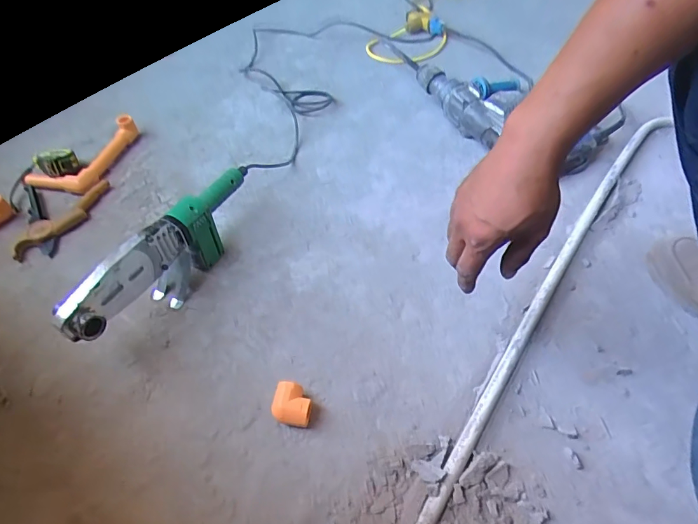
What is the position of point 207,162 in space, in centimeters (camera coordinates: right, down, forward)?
(-31.4, -22.1, 94.0)

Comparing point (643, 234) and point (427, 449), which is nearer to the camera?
point (427, 449)

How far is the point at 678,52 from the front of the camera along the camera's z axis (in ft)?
1.104

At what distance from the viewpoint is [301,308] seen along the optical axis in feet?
2.216

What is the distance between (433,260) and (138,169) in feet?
2.128

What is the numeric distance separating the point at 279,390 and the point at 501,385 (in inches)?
11.60

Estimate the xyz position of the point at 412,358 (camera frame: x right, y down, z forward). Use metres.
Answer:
(0.093, 0.142, 0.620)

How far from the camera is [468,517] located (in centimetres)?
48.4

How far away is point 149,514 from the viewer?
19.89 inches

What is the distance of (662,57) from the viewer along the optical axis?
0.337 meters

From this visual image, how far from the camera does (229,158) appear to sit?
0.934m

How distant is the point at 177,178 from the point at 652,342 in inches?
35.82

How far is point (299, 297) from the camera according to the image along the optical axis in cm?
68.6

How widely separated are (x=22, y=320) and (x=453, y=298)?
2.233 ft

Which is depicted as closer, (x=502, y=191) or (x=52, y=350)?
(x=502, y=191)

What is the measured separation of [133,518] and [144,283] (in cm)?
29.9

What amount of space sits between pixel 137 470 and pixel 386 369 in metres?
0.347

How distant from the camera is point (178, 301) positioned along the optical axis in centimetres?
67.9

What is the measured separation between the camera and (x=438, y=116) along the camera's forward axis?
1035 millimetres

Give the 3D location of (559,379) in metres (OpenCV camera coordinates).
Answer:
(0.291, 0.162, 0.585)

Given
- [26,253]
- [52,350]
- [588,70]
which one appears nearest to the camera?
[588,70]

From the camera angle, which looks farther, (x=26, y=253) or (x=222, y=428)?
(x=26, y=253)

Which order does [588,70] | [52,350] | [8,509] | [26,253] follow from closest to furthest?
[588,70], [8,509], [52,350], [26,253]
